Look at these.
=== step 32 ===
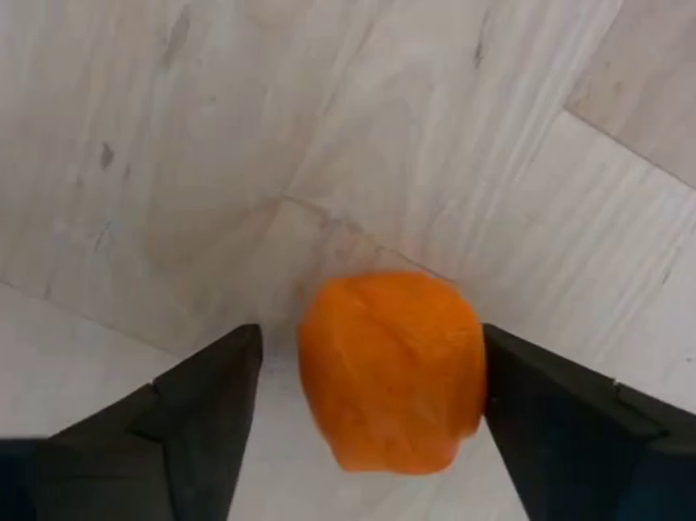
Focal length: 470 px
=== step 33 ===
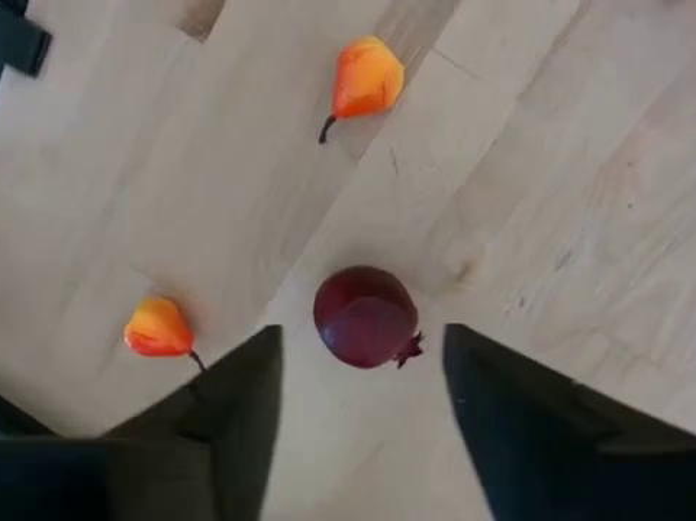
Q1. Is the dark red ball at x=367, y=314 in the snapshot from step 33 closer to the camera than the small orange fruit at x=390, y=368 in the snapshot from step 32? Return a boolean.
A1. false

